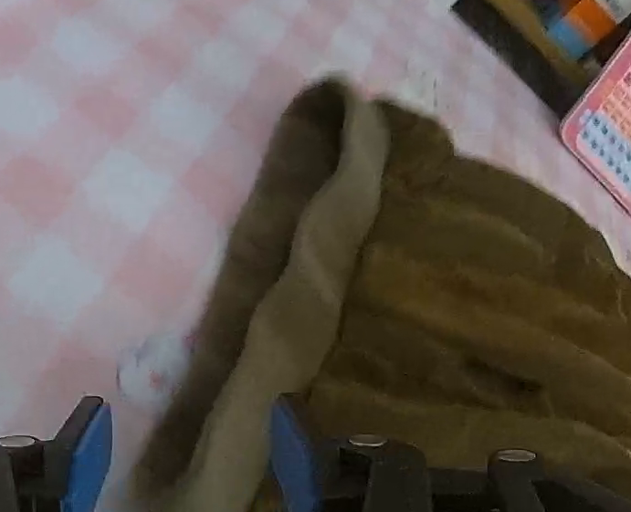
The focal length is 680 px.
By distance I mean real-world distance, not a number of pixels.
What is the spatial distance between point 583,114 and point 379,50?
0.719 ft

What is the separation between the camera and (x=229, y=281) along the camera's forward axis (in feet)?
0.825

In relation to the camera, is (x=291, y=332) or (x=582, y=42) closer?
(x=291, y=332)

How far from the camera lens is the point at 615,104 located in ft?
1.773

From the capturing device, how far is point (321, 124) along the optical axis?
33.0 centimetres

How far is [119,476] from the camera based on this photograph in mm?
187

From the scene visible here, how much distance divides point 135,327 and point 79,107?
0.093m

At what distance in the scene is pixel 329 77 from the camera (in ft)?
1.143

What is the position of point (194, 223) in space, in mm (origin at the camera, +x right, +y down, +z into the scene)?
(-46, -12, 255)

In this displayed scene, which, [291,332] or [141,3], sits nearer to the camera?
[291,332]

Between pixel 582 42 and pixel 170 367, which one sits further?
pixel 582 42

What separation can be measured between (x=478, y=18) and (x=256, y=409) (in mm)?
494

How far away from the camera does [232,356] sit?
9.25 inches

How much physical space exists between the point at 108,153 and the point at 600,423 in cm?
27.5

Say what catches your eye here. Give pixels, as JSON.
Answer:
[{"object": "paler ribbed band", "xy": [283, 303]}]

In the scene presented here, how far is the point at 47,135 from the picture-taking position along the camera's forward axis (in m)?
0.232

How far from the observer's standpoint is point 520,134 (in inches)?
19.85

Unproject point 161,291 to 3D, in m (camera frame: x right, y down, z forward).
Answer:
(-0.053, 0.012, 0.229)
